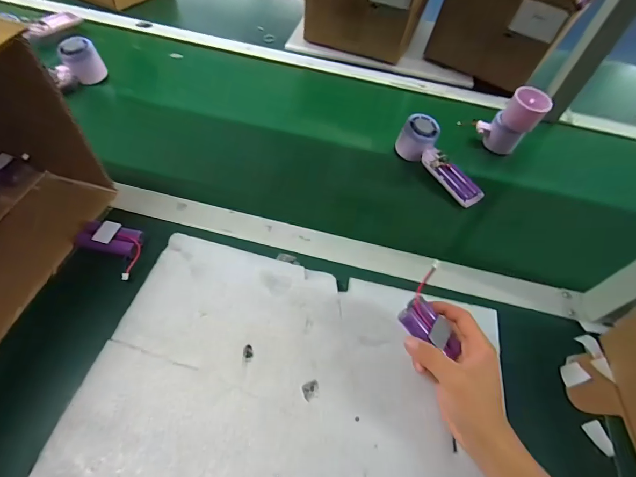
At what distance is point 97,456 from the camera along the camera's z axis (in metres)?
0.304

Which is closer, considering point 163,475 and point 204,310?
point 163,475

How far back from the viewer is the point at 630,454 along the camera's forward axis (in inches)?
13.76

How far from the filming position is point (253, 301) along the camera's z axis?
0.397 m

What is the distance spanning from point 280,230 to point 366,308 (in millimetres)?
157

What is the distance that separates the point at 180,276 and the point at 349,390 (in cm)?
22.5

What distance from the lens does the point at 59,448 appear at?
304mm

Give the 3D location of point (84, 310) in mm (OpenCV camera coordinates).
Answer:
(-252, 77, 379)

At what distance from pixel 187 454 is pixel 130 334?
130 millimetres

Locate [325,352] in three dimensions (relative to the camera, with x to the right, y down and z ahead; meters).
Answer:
(0.008, 0.121, 0.375)

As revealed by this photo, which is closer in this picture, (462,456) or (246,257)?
(462,456)

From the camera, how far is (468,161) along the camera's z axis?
2.111 feet

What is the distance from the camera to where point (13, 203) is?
443 mm

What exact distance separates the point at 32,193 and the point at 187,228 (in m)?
0.212

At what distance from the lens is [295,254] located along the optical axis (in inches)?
17.78

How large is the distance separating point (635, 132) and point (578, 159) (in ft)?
0.726

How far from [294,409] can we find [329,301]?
118 mm

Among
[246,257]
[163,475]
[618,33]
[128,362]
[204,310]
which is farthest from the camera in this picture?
[618,33]

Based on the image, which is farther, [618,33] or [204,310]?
[618,33]

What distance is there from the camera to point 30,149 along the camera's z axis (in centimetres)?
44.6

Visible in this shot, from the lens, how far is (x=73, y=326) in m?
0.370

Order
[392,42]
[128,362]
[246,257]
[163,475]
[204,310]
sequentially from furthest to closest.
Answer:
[392,42] > [246,257] > [204,310] > [128,362] > [163,475]

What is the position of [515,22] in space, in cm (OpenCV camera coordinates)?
(35.3, -38.4, 62.5)
